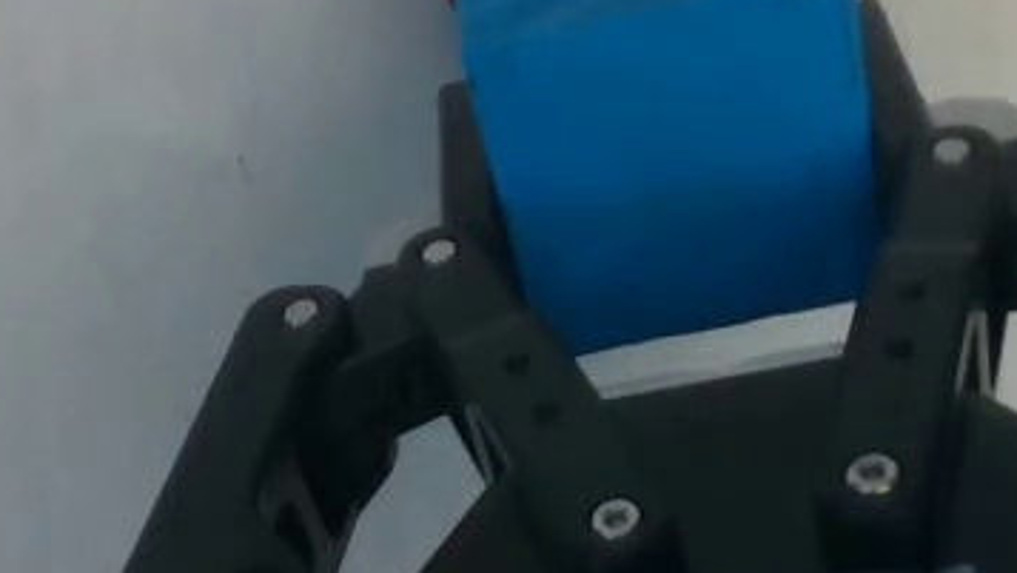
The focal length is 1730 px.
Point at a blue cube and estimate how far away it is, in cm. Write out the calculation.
Position in the image: (622, 152)
Endpoints: (481, 130), (859, 55)
Apparent span = sqrt((859 - 481)^2 + (130 - 55)^2) = 385 px
Actual span: about 4.3 cm
Depth = focal length * actual span / apparent span = 1730 * 4.3 / 385 = 19.3 cm
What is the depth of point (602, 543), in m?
0.14
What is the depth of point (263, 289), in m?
0.36
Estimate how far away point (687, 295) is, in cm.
21.0
